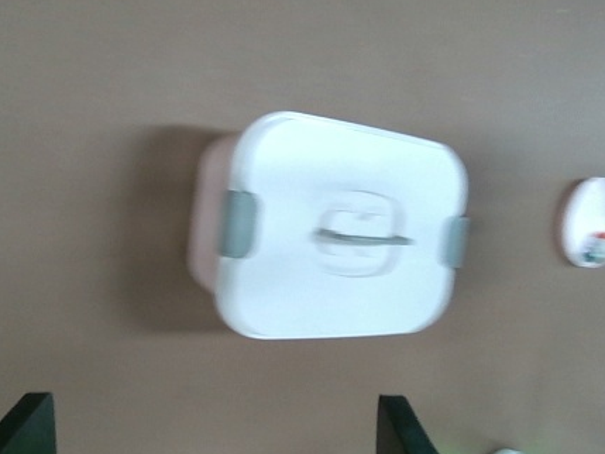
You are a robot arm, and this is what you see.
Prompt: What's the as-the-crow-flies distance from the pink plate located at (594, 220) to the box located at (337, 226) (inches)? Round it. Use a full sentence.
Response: The straight-line distance between the pink plate located at (594, 220) and the box located at (337, 226) is 31 inches.

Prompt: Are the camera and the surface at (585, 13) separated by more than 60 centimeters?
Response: Yep

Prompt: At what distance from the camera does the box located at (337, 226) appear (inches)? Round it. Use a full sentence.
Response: The box located at (337, 226) sits 24 inches from the camera.

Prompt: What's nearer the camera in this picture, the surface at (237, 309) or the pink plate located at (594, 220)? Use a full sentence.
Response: In this photo, of the surface at (237, 309) and the pink plate located at (594, 220), the one closer to the camera is the surface at (237, 309).

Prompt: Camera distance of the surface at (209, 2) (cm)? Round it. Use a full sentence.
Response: The depth of the surface at (209, 2) is 64 centimeters.

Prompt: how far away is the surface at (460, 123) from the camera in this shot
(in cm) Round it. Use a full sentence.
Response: The depth of the surface at (460, 123) is 92 centimeters.

